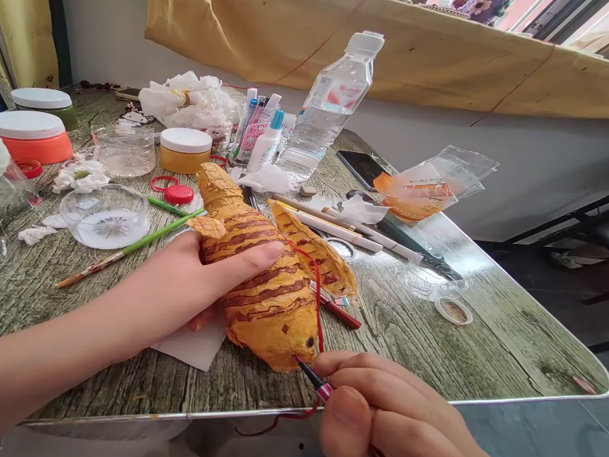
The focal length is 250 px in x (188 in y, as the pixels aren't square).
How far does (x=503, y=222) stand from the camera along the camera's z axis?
152.3cm

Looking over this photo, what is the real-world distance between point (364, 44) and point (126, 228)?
32.3 centimetres

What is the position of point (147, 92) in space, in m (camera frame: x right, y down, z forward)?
(-0.208, -0.244, 0.275)

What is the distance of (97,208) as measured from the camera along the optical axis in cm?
20.6

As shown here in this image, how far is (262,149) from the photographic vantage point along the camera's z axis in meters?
0.313

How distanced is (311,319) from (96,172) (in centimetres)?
26.0

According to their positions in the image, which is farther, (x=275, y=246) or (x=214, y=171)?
(x=214, y=171)

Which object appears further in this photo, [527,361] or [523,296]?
[523,296]

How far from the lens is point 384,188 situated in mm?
359

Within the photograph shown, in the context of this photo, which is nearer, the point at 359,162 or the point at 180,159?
the point at 180,159

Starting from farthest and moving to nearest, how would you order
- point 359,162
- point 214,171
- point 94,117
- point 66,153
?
point 359,162, point 94,117, point 66,153, point 214,171

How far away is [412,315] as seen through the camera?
0.874 feet

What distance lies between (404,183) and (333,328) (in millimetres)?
247

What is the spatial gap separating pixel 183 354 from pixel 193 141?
28.2 cm

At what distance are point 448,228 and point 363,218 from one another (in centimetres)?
16.9

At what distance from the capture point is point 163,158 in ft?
0.910

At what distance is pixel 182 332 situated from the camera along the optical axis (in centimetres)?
16.5

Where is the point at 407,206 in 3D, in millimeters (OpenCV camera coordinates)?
(129, -41, 374)

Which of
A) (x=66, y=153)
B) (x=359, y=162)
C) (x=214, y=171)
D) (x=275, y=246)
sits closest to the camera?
(x=275, y=246)

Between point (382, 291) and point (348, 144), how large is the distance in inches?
18.15

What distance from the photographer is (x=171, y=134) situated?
0.264m

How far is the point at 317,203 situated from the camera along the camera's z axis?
0.355 meters

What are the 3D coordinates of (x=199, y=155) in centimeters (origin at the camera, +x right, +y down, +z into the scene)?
(-13.5, -12.5, 29.2)
